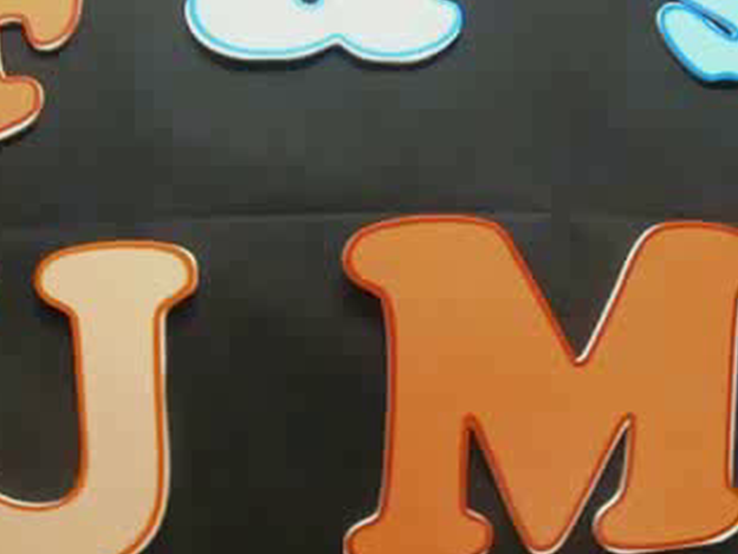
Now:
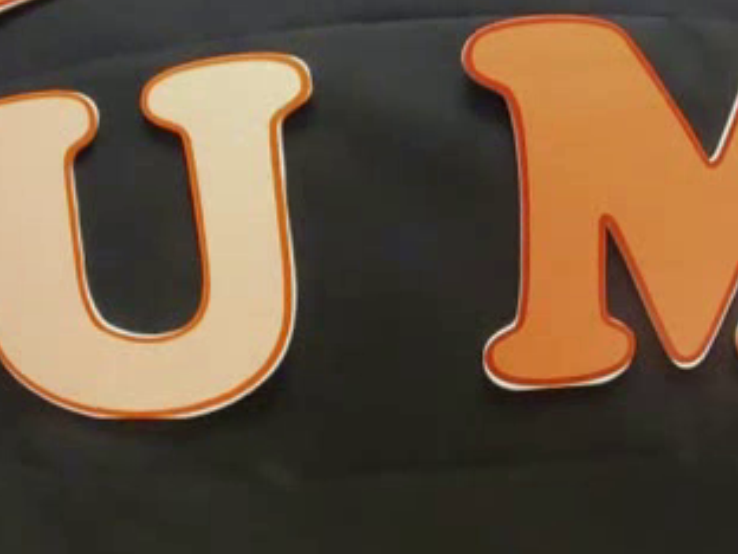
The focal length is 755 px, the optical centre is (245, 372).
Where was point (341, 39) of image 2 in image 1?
[231, 229]
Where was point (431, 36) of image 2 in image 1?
[317, 231]
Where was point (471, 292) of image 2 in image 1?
[337, 481]
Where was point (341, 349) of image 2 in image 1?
[211, 528]
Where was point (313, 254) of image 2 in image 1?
[188, 440]
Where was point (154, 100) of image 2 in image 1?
[48, 279]
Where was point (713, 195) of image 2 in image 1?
[578, 394]
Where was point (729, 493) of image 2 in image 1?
out of view
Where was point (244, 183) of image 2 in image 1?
[126, 369]
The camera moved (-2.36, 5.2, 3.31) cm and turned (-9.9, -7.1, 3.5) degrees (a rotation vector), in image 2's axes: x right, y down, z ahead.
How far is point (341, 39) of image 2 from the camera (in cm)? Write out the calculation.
In image 1: (231, 229)
Lens distortion: too large to triangulate
Estimated depth ~ 49.6 cm
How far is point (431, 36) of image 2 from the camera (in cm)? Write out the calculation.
In image 1: (317, 231)
Lens distortion: too large to triangulate
Estimated depth ~ 48.2 cm
